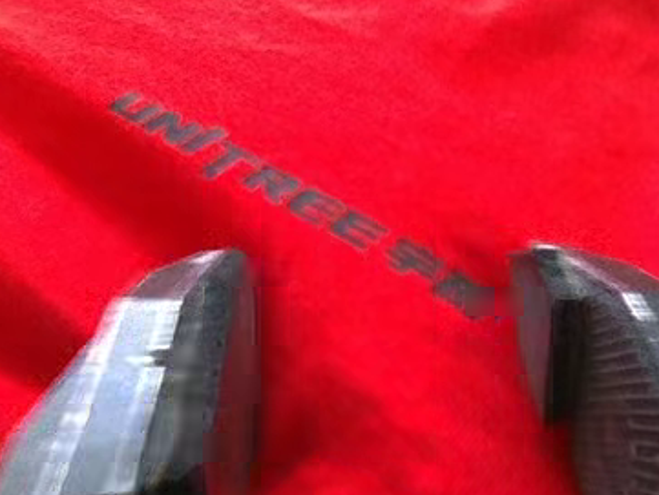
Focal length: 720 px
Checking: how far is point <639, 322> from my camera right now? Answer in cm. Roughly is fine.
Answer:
Depth: 7 cm.
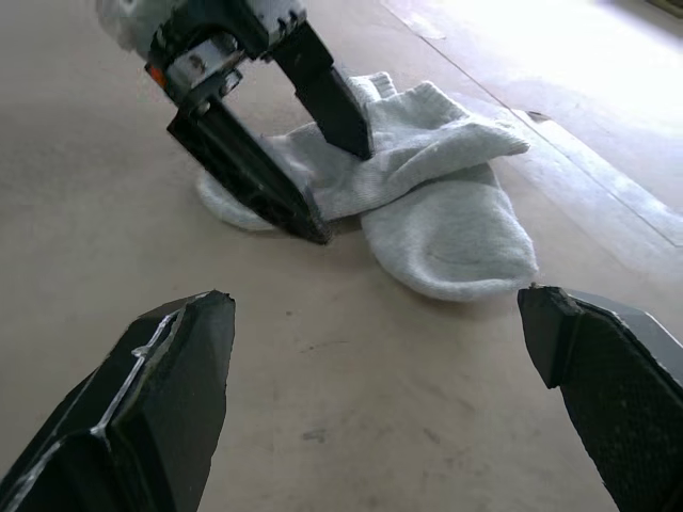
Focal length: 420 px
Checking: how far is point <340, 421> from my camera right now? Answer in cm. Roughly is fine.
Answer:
Depth: 15 cm.
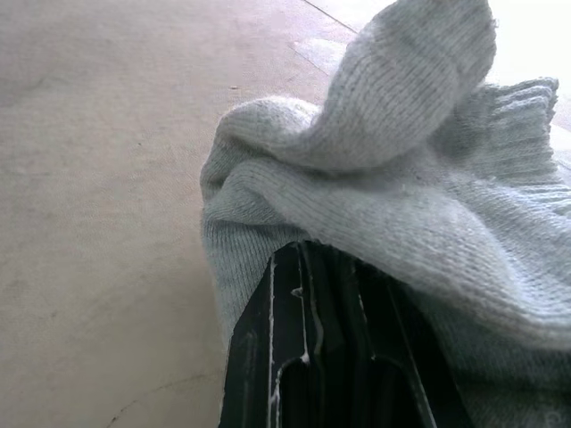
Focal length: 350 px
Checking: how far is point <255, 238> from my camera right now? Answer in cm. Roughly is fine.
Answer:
Depth: 10 cm.
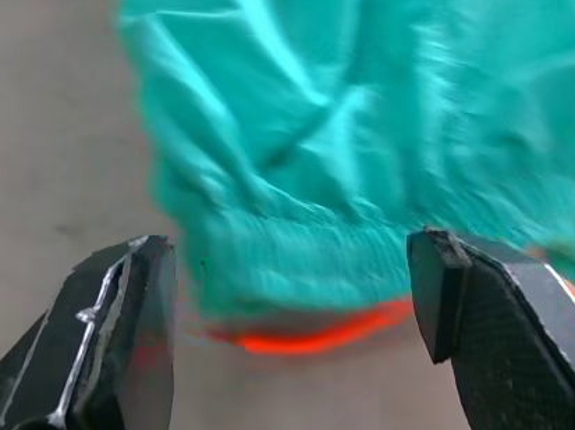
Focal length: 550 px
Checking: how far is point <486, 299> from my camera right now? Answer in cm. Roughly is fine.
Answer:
Depth: 8 cm.
